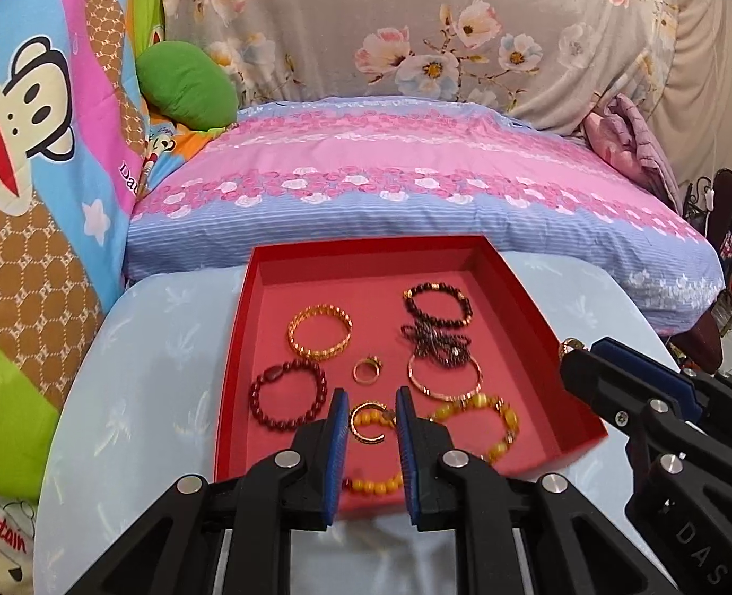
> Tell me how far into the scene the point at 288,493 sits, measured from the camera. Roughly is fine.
Roughly 6 centimeters from the viewpoint.
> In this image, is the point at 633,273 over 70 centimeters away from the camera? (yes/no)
no
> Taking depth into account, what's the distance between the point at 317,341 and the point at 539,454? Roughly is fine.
roughly 20 centimeters
